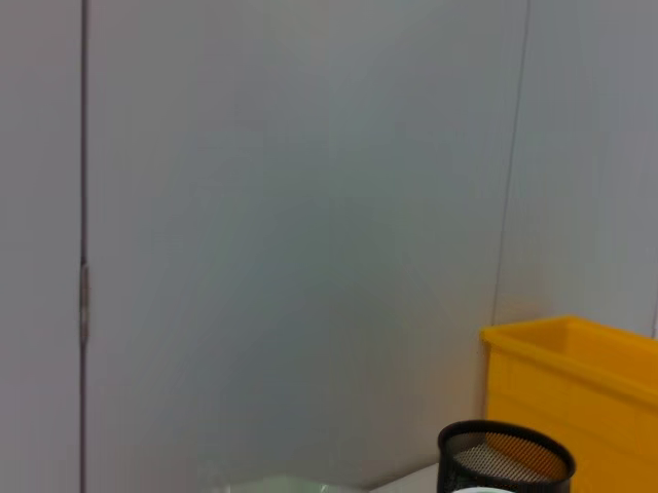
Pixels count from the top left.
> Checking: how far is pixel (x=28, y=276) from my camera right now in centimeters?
33.3 centimetres
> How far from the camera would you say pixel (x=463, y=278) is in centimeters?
56.9 centimetres
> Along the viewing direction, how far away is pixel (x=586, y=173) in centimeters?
68.0 centimetres
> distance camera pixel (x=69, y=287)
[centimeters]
34.7 centimetres
